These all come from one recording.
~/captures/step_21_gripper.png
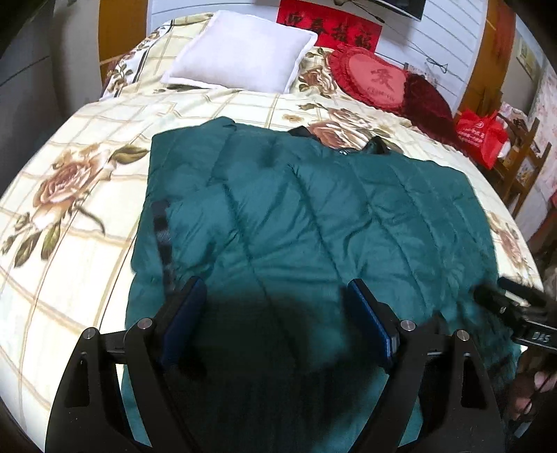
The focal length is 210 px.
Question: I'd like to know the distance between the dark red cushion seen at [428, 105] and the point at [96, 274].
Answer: The direct distance between the dark red cushion seen at [428, 105] and the point at [96, 274] works out to 1.315 m.

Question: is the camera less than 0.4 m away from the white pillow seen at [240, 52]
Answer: No

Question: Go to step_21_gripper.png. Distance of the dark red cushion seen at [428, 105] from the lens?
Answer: In camera coordinates, the dark red cushion seen at [428, 105] has a depth of 0.755 m.

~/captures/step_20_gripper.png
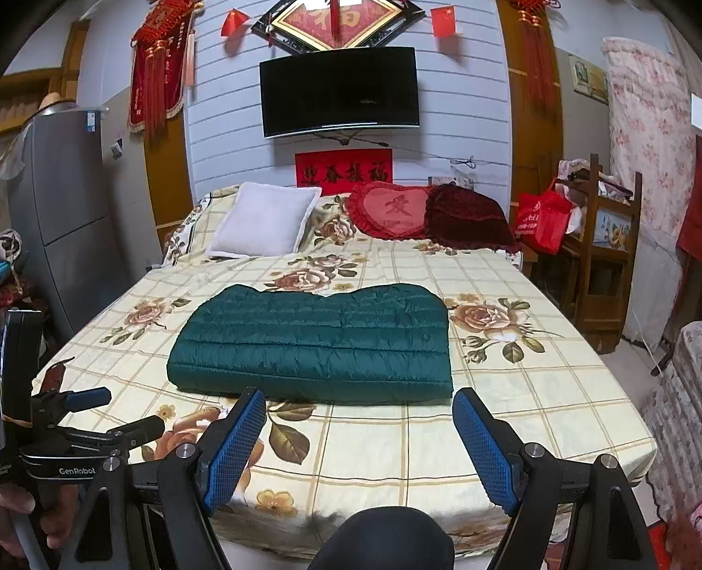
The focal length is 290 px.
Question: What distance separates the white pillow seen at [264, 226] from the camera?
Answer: From the lens, the white pillow seen at [264, 226] is about 1.107 m away.

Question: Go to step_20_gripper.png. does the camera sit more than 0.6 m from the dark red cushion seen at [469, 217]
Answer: Yes

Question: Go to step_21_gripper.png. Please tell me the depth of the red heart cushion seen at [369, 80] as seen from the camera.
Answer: The distance between the lens and the red heart cushion seen at [369, 80] is 0.711 m.

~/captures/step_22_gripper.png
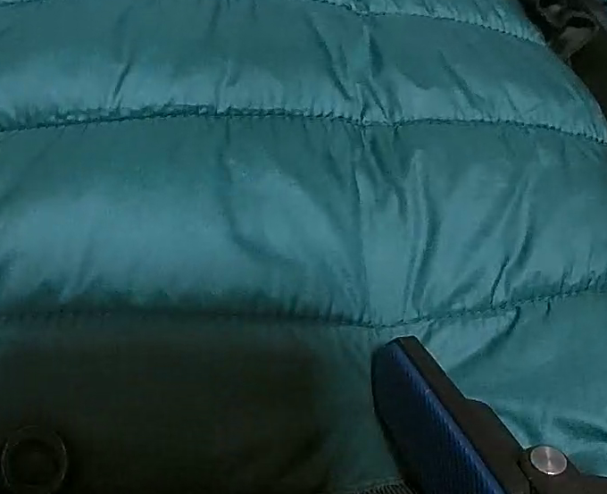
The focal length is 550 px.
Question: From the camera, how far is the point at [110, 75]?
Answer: The photo places the point at [110, 75] at a depth of 0.122 m.

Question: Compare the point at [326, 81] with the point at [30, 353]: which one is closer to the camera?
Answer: Of the point at [326, 81] and the point at [30, 353], the shallower in depth is the point at [30, 353].

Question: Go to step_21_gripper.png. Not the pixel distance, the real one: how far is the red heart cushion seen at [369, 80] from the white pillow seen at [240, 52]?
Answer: Measured point to point, the red heart cushion seen at [369, 80] and the white pillow seen at [240, 52] are 0.581 m apart.

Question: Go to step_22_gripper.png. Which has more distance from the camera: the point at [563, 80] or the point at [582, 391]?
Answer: Comparing how far the point at [582, 391] and the point at [563, 80] are from the camera, the farther is the point at [563, 80].

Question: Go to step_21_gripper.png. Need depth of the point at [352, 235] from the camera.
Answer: The distance from the camera to the point at [352, 235] is 0.132 m.

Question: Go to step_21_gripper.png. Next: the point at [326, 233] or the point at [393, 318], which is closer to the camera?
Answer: In the comparison between the point at [326, 233] and the point at [393, 318], the closer to the camera is the point at [393, 318].

